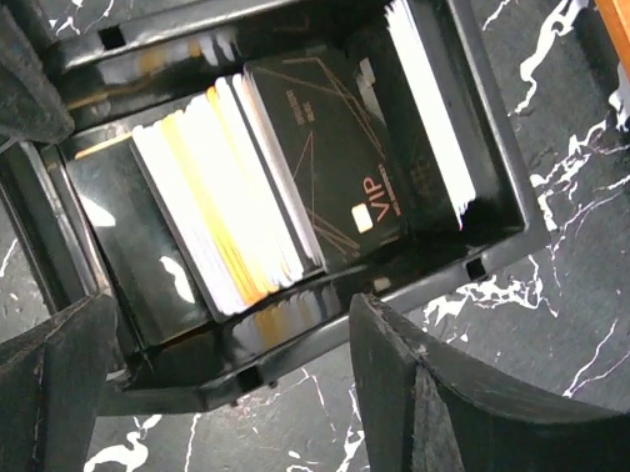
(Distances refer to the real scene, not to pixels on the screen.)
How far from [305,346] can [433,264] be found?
6.3cm

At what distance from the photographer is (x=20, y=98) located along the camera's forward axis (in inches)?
5.94

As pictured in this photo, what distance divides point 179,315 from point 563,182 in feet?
0.69

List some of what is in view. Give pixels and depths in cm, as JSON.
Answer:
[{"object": "black tray", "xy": [489, 185], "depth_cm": 21.6}]

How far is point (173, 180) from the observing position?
0.22 metres

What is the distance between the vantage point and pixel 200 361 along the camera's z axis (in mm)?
189

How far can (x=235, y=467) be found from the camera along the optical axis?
277 millimetres

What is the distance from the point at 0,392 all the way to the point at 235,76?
0.559 ft

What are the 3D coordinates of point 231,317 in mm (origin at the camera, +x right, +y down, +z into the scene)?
(-36, 35, 232)

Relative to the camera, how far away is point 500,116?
208 millimetres

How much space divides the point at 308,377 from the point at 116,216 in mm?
130

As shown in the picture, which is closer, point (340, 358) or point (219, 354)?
point (219, 354)

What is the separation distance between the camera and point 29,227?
193mm

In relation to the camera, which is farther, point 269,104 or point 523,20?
point 523,20

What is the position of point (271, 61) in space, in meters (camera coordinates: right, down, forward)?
(-0.019, -0.073, 0.226)

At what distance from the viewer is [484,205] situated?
22.0cm

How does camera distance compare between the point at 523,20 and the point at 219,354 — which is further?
the point at 523,20

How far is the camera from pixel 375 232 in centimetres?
24.7
